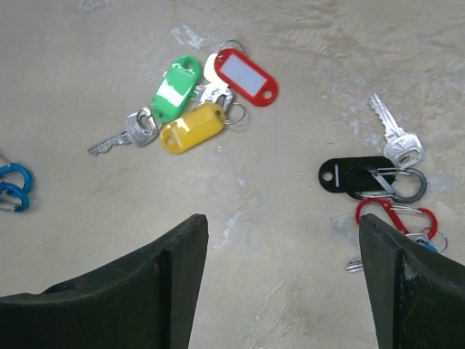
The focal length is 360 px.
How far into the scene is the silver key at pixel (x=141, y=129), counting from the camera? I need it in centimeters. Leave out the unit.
24.6

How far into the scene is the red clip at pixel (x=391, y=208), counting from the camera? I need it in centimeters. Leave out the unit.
22.6

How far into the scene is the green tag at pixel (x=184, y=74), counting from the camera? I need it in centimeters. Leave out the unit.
24.1

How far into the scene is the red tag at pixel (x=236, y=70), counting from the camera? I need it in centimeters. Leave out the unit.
23.7

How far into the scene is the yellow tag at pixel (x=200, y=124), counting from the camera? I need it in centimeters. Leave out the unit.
23.7

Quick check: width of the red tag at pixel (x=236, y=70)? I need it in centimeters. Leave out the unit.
2.1

